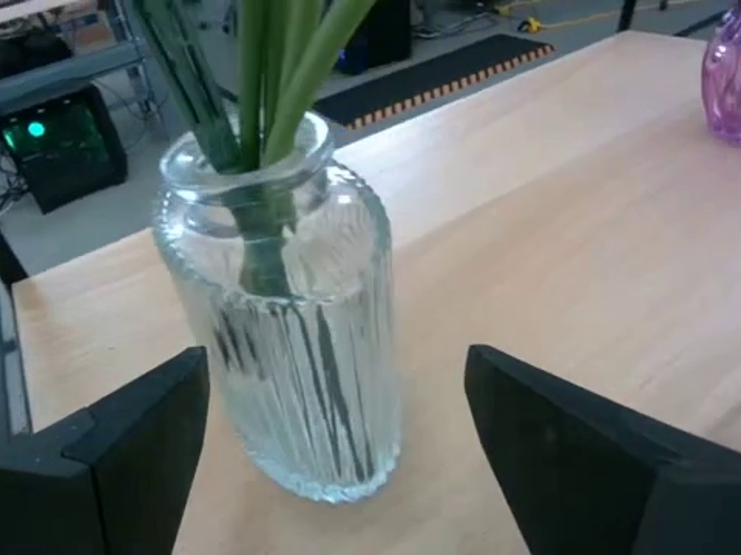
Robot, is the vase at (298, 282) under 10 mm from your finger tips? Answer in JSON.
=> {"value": false}
